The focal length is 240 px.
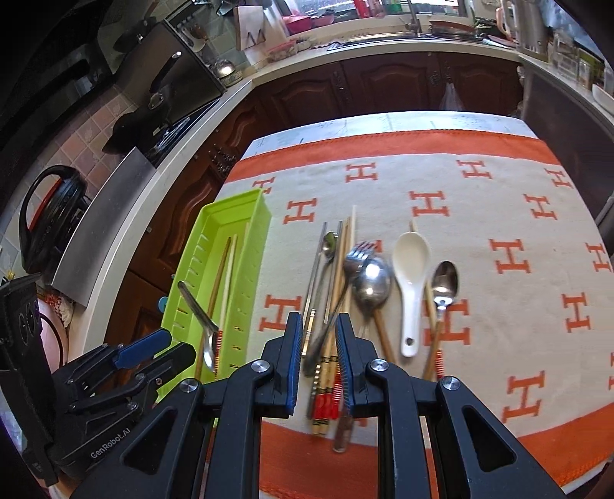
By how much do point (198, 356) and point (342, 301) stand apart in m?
0.194

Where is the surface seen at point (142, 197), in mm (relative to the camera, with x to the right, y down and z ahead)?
(-373, -141, 382)

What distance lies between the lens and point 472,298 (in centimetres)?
19.4

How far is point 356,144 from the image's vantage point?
37.3cm

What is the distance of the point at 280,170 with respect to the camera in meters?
0.402

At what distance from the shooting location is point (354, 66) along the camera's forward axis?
62.2 cm

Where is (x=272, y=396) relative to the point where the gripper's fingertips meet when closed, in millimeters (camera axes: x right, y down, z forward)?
(-16, 7, -62)

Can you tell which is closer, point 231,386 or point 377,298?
point 231,386

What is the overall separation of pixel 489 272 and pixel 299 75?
898 millimetres

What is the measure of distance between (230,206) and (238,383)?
0.319 metres

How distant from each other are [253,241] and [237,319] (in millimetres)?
99

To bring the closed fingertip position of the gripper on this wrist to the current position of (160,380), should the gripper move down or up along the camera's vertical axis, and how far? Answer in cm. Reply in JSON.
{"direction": "down", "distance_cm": 4.0}

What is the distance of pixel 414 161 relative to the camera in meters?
0.311

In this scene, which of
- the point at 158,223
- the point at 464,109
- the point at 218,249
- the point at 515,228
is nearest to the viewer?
the point at 515,228

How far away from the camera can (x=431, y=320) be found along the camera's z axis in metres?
0.198

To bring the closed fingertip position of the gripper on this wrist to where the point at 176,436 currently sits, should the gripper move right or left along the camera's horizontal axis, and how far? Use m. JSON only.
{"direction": "left", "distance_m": 0.038}

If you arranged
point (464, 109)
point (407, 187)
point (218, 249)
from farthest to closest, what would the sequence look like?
point (464, 109)
point (218, 249)
point (407, 187)

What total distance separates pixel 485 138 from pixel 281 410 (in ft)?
1.535

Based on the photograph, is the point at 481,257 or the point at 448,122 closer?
the point at 481,257

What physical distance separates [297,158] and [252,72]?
2.695 ft

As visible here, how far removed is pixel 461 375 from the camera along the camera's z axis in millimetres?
164

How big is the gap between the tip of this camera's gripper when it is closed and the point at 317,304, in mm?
119

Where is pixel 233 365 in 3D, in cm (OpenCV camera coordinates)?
(-8.7, 10.5, 21.5)

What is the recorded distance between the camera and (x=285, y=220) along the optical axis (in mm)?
328

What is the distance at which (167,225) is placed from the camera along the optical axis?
44.4 centimetres

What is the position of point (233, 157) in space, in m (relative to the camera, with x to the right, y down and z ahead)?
(-0.261, -0.328, 0.647)

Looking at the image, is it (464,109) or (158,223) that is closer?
(158,223)
